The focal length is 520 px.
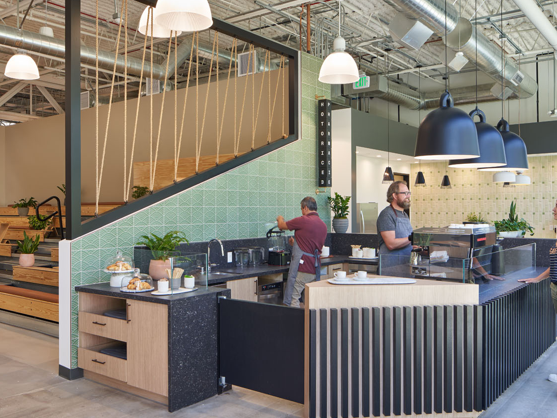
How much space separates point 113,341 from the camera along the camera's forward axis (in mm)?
4881

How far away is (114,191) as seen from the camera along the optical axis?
11.3 meters

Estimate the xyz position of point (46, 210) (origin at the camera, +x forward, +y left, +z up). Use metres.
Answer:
(10.96, 4.92, -0.03)

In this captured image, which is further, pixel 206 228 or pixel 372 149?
pixel 372 149

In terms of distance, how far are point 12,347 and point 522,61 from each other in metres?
11.8

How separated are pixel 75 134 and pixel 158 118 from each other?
558cm

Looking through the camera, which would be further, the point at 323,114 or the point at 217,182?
the point at 323,114

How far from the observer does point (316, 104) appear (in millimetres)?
7838

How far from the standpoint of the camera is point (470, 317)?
3.61 meters

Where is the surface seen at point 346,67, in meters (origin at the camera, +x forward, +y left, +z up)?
(5.09, -0.66, 1.39)

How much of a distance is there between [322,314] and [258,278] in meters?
2.72

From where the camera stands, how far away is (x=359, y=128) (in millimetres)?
9717

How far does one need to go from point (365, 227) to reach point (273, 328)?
5778mm

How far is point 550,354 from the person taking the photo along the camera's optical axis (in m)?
5.52

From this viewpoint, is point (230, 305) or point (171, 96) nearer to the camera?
point (230, 305)

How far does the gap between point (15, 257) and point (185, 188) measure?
4643 millimetres

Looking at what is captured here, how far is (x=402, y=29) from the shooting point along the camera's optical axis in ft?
22.3

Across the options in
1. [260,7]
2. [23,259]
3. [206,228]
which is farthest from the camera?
[260,7]

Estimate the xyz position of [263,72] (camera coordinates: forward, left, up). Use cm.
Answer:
(787, 24, 208)

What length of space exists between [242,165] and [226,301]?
8.68ft

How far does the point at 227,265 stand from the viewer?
621 centimetres

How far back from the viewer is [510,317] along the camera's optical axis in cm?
421

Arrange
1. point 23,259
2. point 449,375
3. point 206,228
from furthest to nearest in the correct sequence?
point 23,259 → point 206,228 → point 449,375
